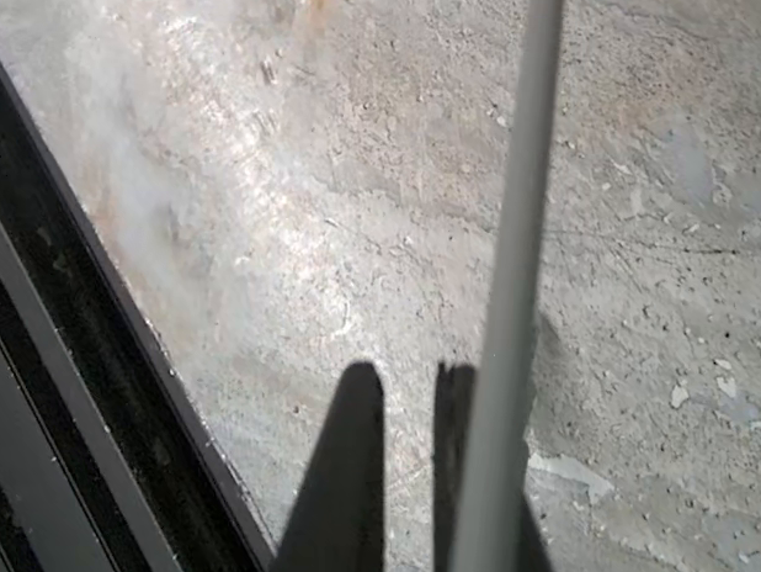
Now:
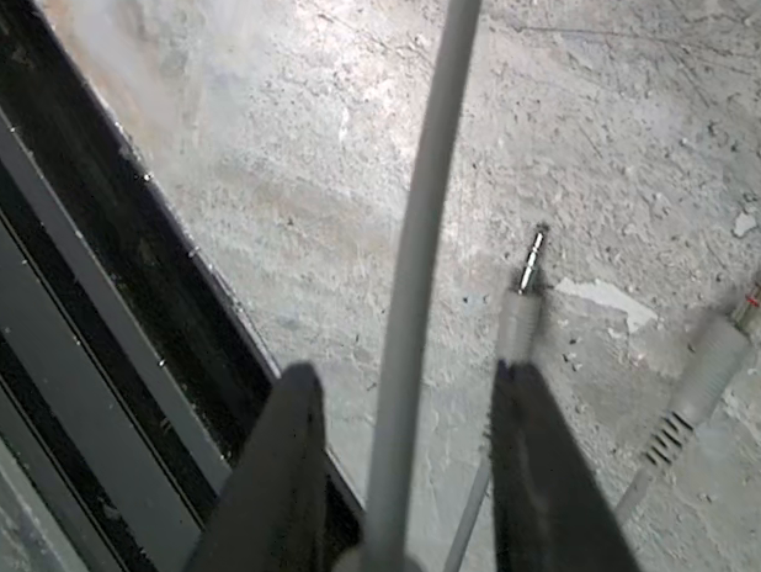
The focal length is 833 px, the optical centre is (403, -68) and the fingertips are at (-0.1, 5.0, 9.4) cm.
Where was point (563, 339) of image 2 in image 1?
[536, 514]
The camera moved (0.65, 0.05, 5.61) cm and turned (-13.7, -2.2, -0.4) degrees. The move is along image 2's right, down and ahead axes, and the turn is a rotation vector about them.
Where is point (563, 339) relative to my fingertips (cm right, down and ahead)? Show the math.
In image 1: (536, 514)
Lens distortion: small, but non-square pixels can throw off triangulation
Depth: about 19.7 cm
Right of the camera: about 3.8 cm
Down from the camera: about 9.0 cm
From the fingertips = (right, down, depth) - fingertips = (3.8, 9.0, 19.7) - (-0.1, 5.0, 9.4) = (3.9, 4.0, 10.3) cm
Between the fingers? no
